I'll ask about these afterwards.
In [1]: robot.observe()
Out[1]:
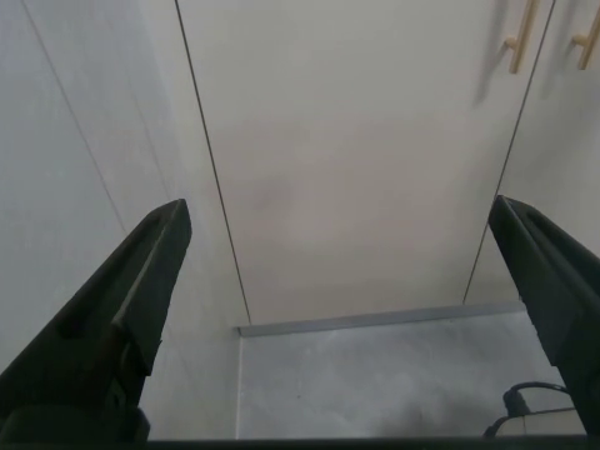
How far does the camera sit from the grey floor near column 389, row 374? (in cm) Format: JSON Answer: {"estimate_cm": 76}
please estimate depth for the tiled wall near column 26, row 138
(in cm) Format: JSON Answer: {"estimate_cm": 19}
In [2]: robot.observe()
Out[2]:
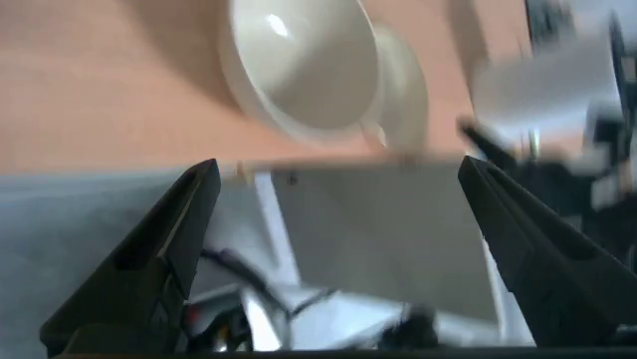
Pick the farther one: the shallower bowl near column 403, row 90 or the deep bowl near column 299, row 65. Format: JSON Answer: {"estimate": "shallower bowl"}
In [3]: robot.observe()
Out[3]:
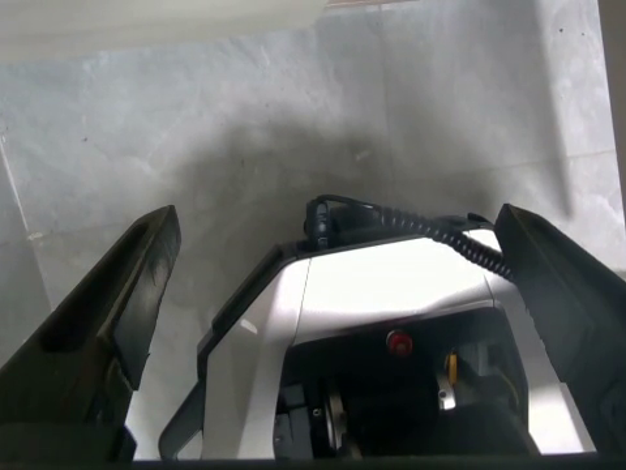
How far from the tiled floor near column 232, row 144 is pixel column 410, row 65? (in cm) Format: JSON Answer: {"estimate_cm": 28}
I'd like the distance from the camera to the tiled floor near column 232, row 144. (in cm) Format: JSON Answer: {"estimate_cm": 61}
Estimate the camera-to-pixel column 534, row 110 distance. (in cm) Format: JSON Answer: {"estimate_cm": 65}
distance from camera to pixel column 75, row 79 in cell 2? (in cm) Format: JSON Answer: {"estimate_cm": 19}
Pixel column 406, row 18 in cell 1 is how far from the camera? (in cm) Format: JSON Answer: {"estimate_cm": 40}
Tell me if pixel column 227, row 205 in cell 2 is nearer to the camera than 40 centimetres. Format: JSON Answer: {"estimate": false}
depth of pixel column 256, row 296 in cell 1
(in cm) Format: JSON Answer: {"estimate_cm": 67}
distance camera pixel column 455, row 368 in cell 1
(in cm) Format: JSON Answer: {"estimate_cm": 76}
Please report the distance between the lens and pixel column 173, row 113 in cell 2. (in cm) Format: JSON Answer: {"estimate_cm": 22}
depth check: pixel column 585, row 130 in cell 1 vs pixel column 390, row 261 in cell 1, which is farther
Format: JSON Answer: {"estimate": "pixel column 390, row 261 in cell 1"}
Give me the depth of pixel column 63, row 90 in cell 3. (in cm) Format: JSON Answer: {"estimate_cm": 55}
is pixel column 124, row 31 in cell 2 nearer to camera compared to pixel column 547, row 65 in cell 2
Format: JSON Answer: {"estimate": true}
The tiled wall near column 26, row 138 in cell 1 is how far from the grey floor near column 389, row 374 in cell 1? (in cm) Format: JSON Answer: {"estimate_cm": 72}
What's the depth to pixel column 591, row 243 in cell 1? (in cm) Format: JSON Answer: {"estimate_cm": 64}
